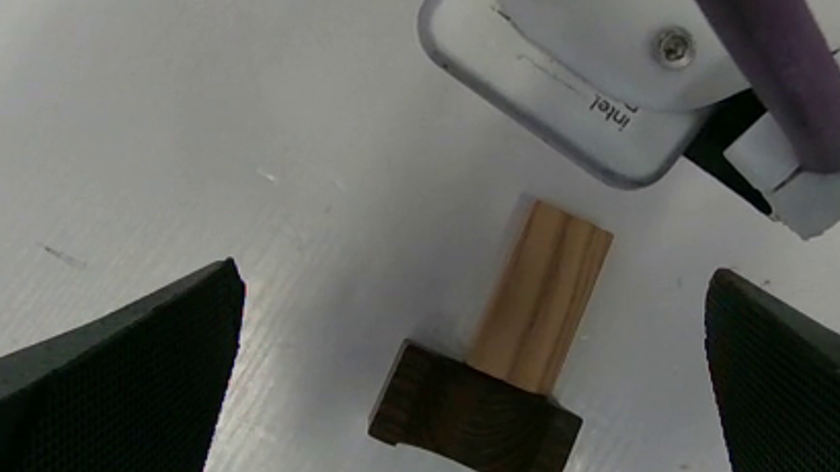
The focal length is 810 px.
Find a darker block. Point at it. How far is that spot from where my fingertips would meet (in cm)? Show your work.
Where the fingertips would meet: pixel (468, 281), depth ≈ 14.9 cm
Darker block: pixel (446, 407), depth ≈ 25.7 cm
Forward = object depth - fingertip depth = 25.7 - 14.9 = 10.8 cm
Right of the fingertips ≈ -1.1 cm
Down from the fingertips ≈ 5.3 cm
Distance = sqrt(forward^2 + right^2 + down^2) = sqrt(10.8^2 + (-1.1)^2 + 5.3^2) = 12.1 cm
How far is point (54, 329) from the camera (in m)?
0.26
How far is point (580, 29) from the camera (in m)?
0.10
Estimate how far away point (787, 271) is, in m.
0.29
